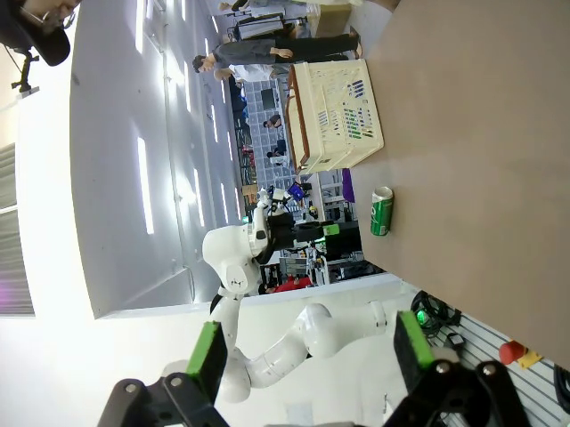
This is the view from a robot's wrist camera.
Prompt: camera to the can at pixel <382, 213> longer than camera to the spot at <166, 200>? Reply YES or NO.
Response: NO.

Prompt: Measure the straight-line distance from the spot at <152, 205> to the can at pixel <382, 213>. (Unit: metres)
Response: 2.79m.

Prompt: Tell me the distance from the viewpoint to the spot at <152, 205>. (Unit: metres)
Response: 3.07m.

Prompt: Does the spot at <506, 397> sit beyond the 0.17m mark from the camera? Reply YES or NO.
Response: NO.

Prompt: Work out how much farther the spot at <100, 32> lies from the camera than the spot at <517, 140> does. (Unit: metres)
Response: 1.87m.

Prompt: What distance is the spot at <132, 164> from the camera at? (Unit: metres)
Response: 2.74m.

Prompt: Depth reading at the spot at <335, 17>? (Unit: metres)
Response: 3.15m.

